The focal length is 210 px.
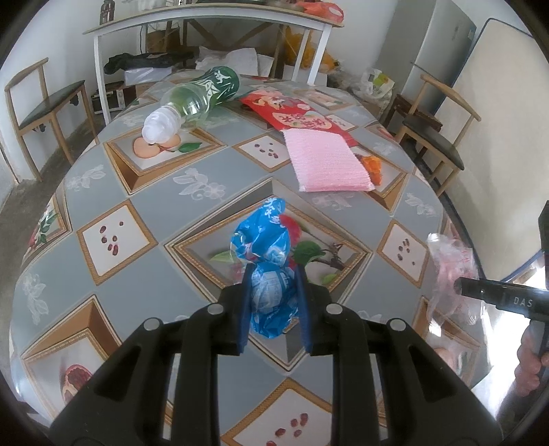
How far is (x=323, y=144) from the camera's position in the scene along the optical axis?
0.806ft

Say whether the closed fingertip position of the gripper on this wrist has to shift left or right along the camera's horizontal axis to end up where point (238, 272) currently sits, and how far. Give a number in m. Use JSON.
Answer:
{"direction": "left", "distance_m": 0.028}

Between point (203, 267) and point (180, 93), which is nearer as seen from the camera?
point (203, 267)

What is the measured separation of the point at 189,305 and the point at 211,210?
0.09 meters

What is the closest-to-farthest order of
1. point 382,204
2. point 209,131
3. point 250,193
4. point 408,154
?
point 250,193, point 382,204, point 209,131, point 408,154

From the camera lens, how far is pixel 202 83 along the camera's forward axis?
0.770ft

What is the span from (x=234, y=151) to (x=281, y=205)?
143 millimetres

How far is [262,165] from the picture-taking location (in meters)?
0.24

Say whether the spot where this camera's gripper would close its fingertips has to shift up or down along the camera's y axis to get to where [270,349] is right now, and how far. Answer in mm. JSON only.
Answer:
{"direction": "down", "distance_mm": 54}

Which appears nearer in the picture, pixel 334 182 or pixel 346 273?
pixel 346 273

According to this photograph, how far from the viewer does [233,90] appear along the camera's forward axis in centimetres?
31.8

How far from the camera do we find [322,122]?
0.33 m

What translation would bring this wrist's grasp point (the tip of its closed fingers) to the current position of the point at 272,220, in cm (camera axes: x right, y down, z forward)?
(-0.1, -3.3, 0.1)

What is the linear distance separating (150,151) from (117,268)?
6.19 inches

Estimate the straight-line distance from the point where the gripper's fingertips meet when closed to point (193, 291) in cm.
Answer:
6.2

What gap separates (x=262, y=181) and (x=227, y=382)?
19.0cm

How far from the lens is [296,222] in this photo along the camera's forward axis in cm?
19.7

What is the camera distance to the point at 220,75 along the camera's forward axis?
27.8cm

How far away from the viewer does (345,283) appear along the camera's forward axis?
166 millimetres

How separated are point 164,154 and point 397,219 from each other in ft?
0.98

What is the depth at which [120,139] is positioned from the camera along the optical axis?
8.87 inches

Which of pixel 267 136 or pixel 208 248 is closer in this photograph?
pixel 208 248

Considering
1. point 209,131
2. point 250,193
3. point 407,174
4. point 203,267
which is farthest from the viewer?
point 407,174

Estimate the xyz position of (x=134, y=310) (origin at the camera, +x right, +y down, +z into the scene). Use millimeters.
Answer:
(-101, 66, 116)

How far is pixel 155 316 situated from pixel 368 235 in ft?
0.68

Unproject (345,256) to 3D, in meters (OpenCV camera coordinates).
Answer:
(0.063, 0.035, 0.183)

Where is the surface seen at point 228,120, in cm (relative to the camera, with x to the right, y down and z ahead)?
(-7.4, -15.1, 29.7)
